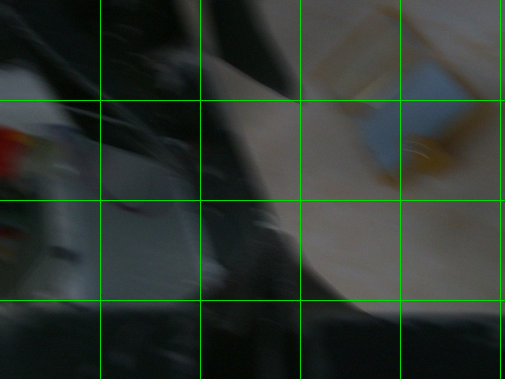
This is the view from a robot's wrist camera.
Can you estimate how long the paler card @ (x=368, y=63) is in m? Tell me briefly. A ruler laid along the paler card @ (x=368, y=63) would read about 0.087 metres.
